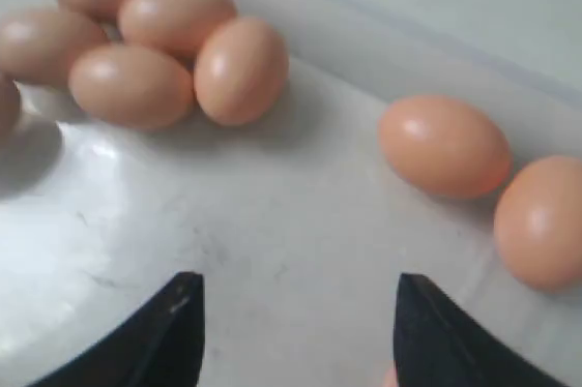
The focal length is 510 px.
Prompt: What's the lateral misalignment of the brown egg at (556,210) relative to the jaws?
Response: 3.7 inches to the right.

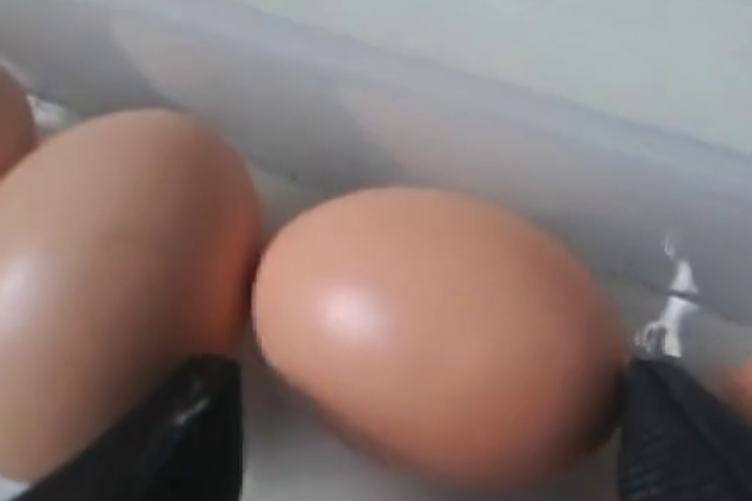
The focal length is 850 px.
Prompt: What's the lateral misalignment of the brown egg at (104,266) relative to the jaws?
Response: 1.8 inches to the left.

